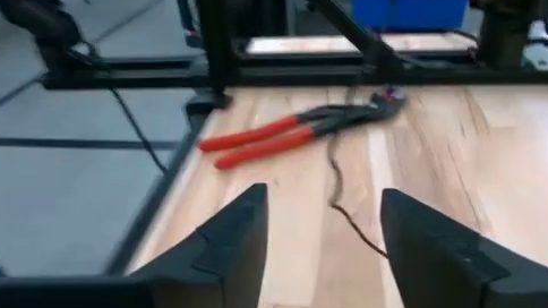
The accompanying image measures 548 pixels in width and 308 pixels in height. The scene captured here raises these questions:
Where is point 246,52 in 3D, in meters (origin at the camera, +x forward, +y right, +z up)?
(0.578, -0.043, 0.161)

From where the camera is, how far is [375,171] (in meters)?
0.338

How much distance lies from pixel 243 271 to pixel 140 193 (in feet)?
5.029

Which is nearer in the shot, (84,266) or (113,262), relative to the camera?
(113,262)

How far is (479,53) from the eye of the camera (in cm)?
44.9

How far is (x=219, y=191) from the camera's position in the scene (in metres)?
0.337

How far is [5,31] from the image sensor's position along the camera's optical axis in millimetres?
3516

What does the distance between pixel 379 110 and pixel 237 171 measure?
17.2 centimetres

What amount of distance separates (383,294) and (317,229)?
7.0cm

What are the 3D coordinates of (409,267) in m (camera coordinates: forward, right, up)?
(0.085, 0.032, -0.026)

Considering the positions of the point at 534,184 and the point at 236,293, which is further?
the point at 534,184

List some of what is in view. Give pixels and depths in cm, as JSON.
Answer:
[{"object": "loose remainder", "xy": [351, 222], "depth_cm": 29.3}]

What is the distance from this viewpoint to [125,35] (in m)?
3.013

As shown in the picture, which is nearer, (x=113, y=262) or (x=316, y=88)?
(x=113, y=262)

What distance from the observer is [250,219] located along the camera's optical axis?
0.081m

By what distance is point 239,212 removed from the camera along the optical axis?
0.085 metres

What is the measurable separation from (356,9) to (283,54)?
136.8 cm

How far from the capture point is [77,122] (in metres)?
2.010
